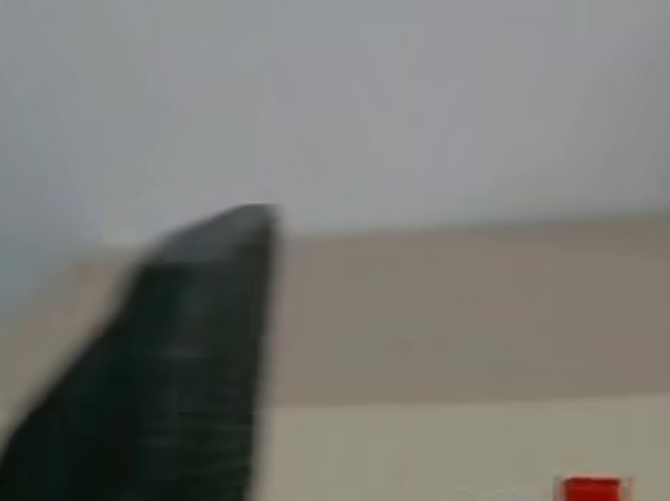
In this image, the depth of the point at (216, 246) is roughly 3.3 inches.
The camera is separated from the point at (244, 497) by 3.4 inches.
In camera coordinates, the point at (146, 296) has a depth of 3.1 inches.
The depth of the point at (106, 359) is 2.9 inches.
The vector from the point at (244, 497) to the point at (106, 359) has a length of 0.8 inches.
